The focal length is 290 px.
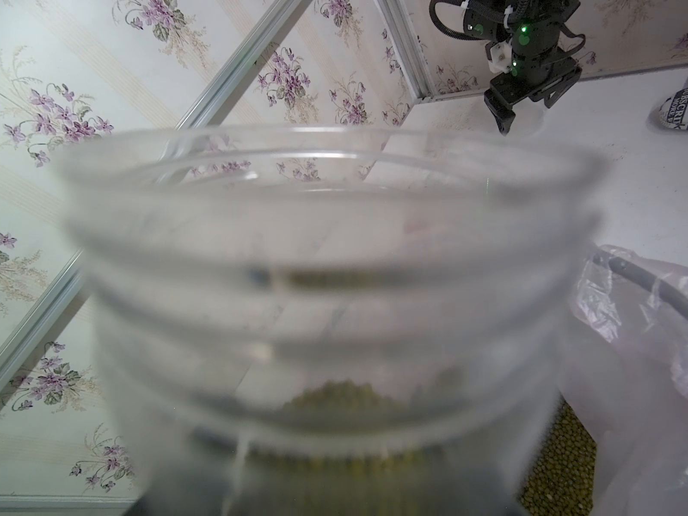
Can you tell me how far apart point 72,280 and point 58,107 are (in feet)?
0.798

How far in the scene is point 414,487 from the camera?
0.064 m

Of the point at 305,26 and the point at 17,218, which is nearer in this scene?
the point at 17,218

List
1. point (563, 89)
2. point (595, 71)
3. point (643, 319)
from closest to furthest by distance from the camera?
1. point (643, 319)
2. point (563, 89)
3. point (595, 71)

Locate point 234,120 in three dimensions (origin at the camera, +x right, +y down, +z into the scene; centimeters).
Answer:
(-22.0, -25.8, 56.5)

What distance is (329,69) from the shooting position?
67.0cm

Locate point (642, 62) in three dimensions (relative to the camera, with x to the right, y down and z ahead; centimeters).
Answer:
(56.1, -34.7, 57.9)

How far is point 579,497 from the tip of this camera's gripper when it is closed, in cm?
33.6

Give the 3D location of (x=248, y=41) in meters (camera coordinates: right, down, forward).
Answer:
(-0.183, -0.386, 0.537)

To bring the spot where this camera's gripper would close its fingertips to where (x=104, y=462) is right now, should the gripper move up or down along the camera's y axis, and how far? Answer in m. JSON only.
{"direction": "down", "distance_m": 0.315}

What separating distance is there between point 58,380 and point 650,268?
722mm

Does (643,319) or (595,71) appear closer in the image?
(643,319)

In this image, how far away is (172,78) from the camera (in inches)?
19.03

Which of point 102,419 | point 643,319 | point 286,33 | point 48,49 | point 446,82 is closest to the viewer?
point 643,319

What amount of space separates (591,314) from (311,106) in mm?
648

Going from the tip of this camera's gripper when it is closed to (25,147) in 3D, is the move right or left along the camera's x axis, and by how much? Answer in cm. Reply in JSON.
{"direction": "left", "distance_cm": 45.2}

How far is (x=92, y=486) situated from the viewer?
522 millimetres

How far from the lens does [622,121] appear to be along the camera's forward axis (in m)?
0.487

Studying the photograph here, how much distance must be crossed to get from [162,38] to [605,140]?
2.424ft

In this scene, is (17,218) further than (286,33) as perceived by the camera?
No

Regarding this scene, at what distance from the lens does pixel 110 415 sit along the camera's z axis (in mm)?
518

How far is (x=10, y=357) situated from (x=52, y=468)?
0.219 m

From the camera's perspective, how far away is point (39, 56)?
378 millimetres

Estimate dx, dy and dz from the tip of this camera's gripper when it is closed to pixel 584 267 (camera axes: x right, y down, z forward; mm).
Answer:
(138, -45, 72)

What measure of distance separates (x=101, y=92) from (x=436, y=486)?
64.2 cm

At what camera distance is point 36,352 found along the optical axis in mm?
429

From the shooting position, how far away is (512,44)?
433 millimetres
